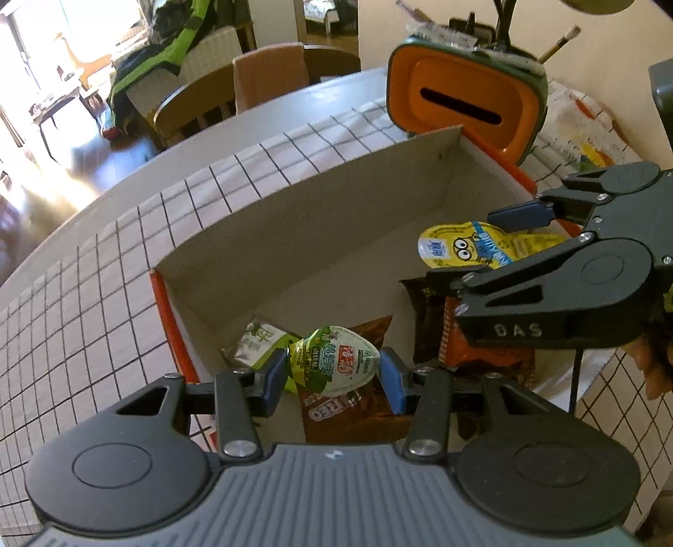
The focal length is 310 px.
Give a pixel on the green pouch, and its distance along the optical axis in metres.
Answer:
(332,362), 0.146 metres

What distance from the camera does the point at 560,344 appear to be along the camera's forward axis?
8.7cm

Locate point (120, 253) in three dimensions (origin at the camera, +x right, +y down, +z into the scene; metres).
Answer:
(-0.269, -0.033, 0.331)

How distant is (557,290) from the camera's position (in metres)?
0.090

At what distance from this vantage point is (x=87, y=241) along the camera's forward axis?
1.136 ft

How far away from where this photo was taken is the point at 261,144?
403 millimetres

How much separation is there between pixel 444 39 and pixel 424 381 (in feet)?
1.272

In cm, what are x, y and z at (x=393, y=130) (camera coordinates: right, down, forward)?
(8.4, -20.9, 40.2)

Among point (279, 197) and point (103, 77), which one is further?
point (103, 77)

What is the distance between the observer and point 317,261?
28.3cm

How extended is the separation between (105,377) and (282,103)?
1.545ft

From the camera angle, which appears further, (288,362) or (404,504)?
(288,362)

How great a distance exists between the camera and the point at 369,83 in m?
0.481

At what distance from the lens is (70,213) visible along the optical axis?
1.584 m

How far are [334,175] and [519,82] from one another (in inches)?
8.98

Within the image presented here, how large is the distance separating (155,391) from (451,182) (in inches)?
11.89

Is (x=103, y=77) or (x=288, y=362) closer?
(x=288, y=362)

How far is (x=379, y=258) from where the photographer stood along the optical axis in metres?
0.299
